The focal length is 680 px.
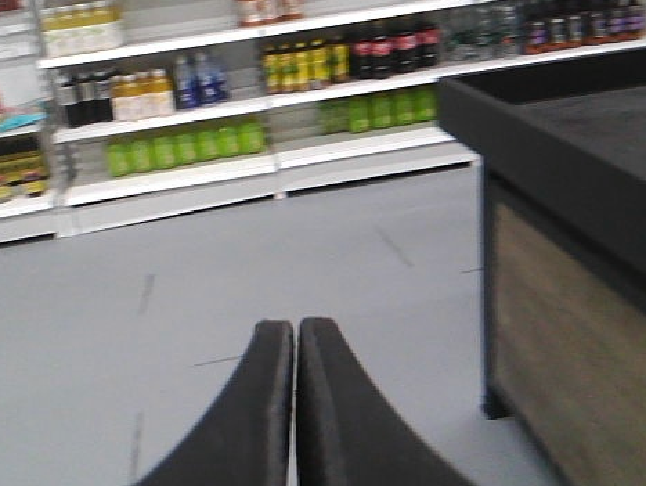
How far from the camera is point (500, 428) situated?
1508mm

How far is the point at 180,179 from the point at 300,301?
103.7 cm

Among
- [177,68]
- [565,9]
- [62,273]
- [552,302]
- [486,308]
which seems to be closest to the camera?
[552,302]

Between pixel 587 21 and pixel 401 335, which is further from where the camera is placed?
pixel 587 21

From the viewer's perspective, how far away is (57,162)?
9.951 feet

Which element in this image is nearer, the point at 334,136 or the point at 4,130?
the point at 4,130

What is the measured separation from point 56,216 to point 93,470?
4.939 ft

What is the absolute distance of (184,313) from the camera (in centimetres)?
210.3

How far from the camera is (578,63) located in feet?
4.31

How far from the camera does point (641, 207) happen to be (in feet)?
2.39

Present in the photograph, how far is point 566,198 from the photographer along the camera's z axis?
0.88m

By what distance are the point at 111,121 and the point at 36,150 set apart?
39.0 centimetres

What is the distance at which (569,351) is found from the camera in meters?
1.10

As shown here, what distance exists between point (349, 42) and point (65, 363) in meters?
1.79

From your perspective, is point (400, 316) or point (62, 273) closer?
point (400, 316)

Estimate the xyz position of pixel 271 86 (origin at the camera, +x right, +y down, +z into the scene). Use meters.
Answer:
(-0.222, -0.676, 2.915)

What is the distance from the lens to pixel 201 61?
9.180 feet

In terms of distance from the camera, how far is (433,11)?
3.07 m

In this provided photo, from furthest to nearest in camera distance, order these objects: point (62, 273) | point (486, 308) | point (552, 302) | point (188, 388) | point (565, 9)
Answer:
point (565, 9), point (62, 273), point (188, 388), point (486, 308), point (552, 302)

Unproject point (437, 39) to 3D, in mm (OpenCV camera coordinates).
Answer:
(504, -896, 2997)

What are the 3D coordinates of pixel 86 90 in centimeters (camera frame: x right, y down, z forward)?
(-97.4, -62.7, 275.6)

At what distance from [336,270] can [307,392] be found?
2154 millimetres

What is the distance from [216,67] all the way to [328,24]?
499mm
